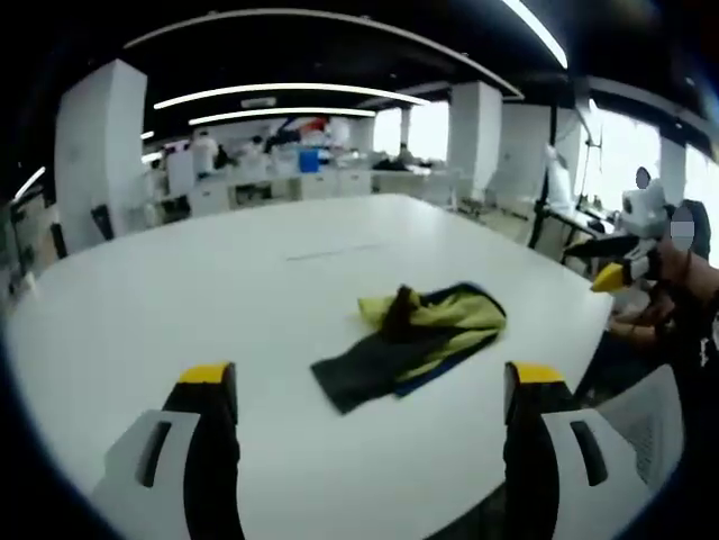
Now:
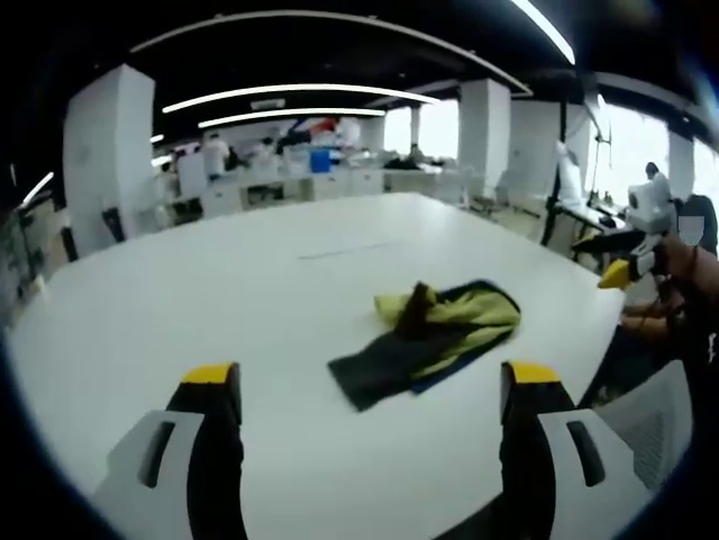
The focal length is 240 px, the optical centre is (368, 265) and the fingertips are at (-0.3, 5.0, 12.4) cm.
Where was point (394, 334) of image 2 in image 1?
[378, 337]
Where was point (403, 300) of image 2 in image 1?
[387, 303]
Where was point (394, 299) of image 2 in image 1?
[378, 302]
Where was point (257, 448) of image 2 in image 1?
[251, 448]
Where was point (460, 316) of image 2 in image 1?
[444, 319]
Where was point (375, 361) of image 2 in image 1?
[358, 364]
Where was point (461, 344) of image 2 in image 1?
[445, 348]
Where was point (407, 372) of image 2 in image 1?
[390, 376]
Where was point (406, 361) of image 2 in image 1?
[389, 364]
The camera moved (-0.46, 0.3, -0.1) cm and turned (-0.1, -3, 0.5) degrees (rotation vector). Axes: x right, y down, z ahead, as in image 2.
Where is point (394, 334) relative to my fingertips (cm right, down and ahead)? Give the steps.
In image 1: (378, 337)
Lens distortion: small
With the camera's turn undone = (378, 337) rotated by (0.1, 3, -0.5) degrees = (391, 337)
Shift in x = 391 - 394 = -3 px, too small to triangulate
Depth by eye ≈ 31.6 cm
Right of the camera ≈ 3.6 cm
Down from the camera ≈ 9.4 cm
Offset = (right, down, depth) - fingertips = (3.6, 9.4, 31.6) - (-0.3, 5.0, 12.4) = (3.9, 4.4, 19.2) cm
Between the fingers? no
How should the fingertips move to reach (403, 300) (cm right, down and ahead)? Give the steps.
In image 1: (387, 303)
Lens distortion: small
With the camera's turn undone = (387, 303) rotated by (0.1, 3, -0.5) degrees = (400, 303)
Shift in x = 400 - 403 = -3 px, too small to triangulate
Depth by eye ≈ 36.6 cm
Right of the camera ≈ 5.5 cm
Down from the camera ≈ 5.5 cm
Offset = (right, down, depth) - fingertips = (5.5, 5.5, 36.6) - (-0.3, 5.0, 12.4) = (5.8, 0.5, 24.2) cm
Between the fingers? no
